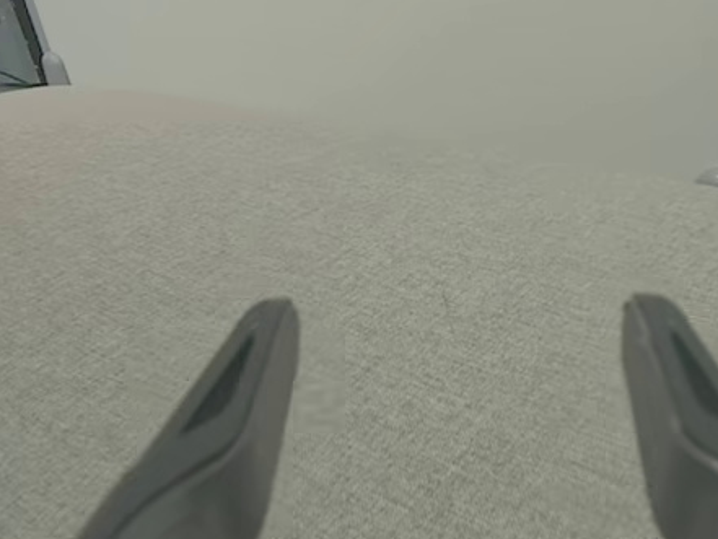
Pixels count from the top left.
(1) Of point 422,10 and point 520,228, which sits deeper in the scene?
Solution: point 422,10
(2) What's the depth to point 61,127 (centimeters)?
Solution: 49.0 cm
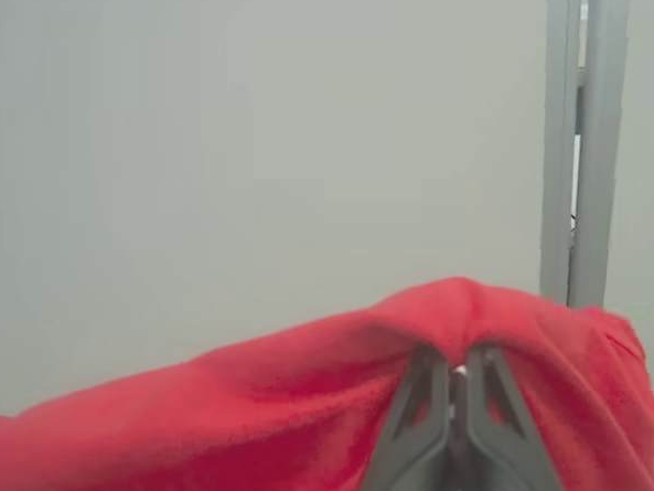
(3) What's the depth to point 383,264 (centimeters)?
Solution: 55.0 cm
